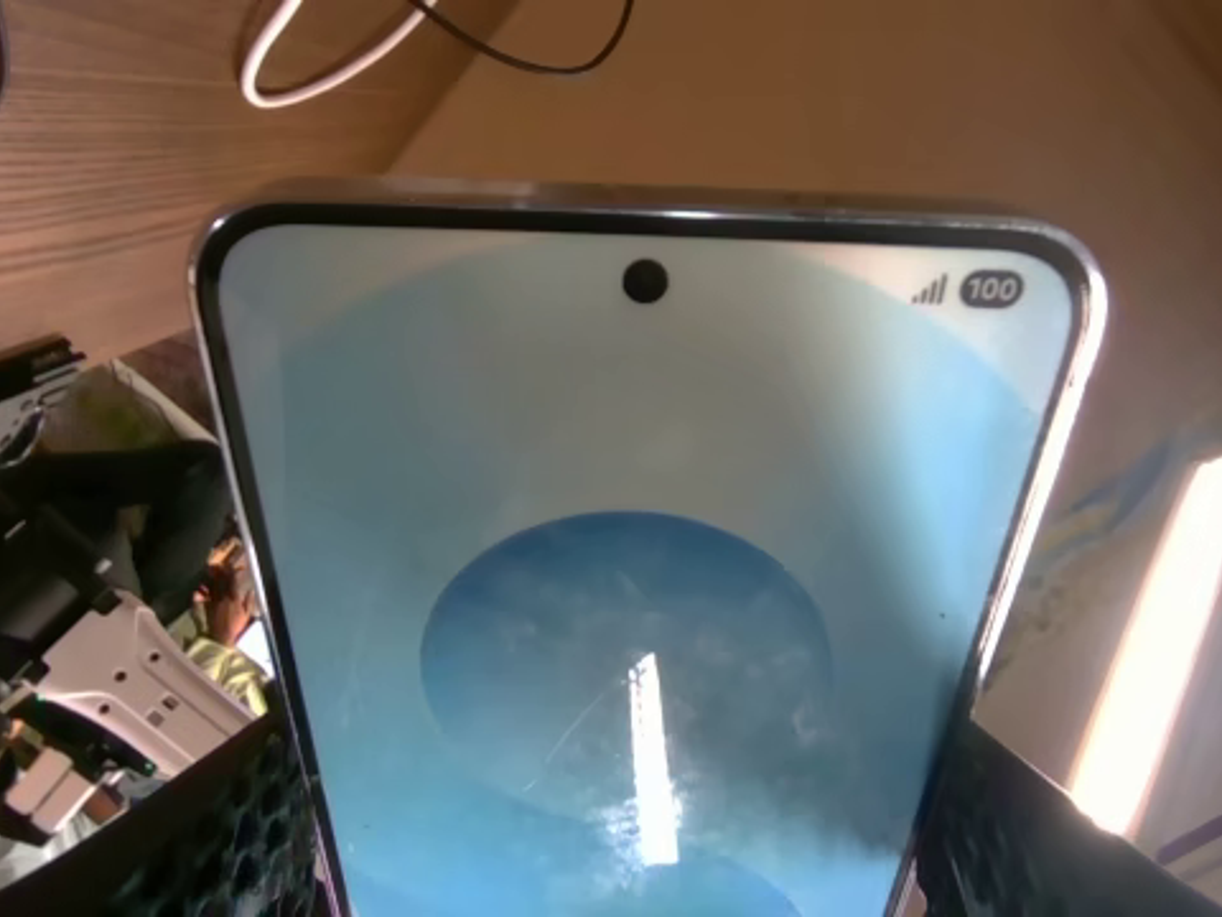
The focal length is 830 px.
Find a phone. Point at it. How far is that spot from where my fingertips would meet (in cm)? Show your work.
Where the fingertips would meet: at (614, 753), depth ~ 9.5 cm
Phone: at (647, 431), depth ~ 7.2 cm
Ahead = object depth - fingertip depth = 7.2 - 9.5 = -2.3 cm
Right of the fingertips ~ 0.3 cm
Down from the fingertips ~ -3.6 cm
Total distance = sqrt(ahead**2 + right**2 + down**2) = sqrt((-2.3)**2 + 0.3**2 + (-3.6)**2) = 4.3 cm
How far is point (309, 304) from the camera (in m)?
0.067
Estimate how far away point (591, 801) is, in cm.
9.1
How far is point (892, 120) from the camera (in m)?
0.784
